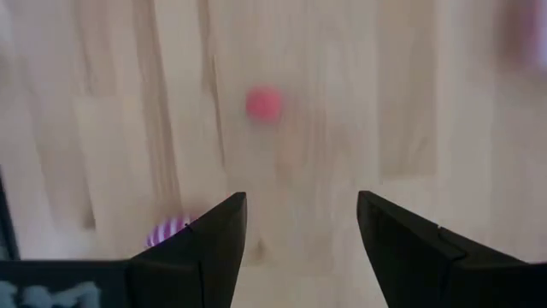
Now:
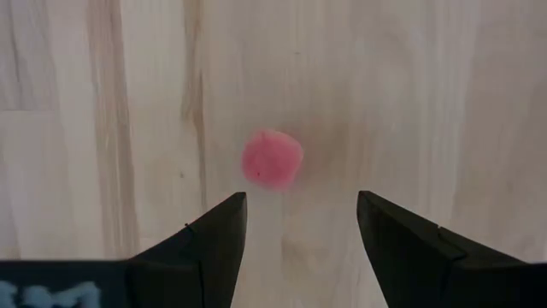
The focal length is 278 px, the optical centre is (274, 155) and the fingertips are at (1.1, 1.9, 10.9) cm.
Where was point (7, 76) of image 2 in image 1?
[79, 71]
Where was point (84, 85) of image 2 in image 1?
[134, 72]
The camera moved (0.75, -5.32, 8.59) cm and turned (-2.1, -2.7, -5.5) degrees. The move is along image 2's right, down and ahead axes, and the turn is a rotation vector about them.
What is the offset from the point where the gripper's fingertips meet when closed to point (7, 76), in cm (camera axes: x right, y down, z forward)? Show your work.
Match in image 1: (79, 71)
Lens distortion: small
Without the rotation = (79, 71) rotated by (2.1, 2.7, 5.5) degrees = (105, 45)
Shift in x = 105 − 7 = 98 px
Pixels from centre = 105 − 274 = -169 px
Depth = (focal length × move right − pixels from centre × move ahead) ÷ shift = (278 × 0.75 − (-169) × 8.59) ÷ 98 = (208.5 − (-1451.71)) ÷ 98 = 1660.21 ÷ 98 = 16.9 cm
Right of the camera ≈ -16.5 cm
Down from the camera ≈ -4.9 cm
Offset = (right, down, depth) − fingertips = (-16.5, -4.9, 16.9) − (1.1, 1.9, 10.9) = (-17.6, -6.8, 6.0) cm
Would closing now pinch that exact spot? no
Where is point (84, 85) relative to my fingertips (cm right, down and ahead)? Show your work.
Match in image 1: (134, 72)
Lens distortion: small
Without the rotation = (134, 72) rotated by (2.1, 2.7, 5.5) degrees = (157, 50)
Shift in x = 157 − 84 = 73 px
Pixels from centre = 157 − 274 = -117 px
Depth = (focal length × move right − pixels from centre × move ahead) ÷ shift = (278 × 0.75 − (-117) × 8.59) ÷ 73 = (208.5 − (-1005.03)) ÷ 73 = 1213.53 ÷ 73 = 16.6 cm
Right of the camera ≈ -11.5 cm
Down from the camera ≈ -4.3 cm
Offset = (right, down, depth) − fingertips = (-11.5, -4.3, 16.6) − (1.1, 1.9, 10.9) = (-12.6, -6.2, 5.7) cm
Would closing now pinch that exact spot? no
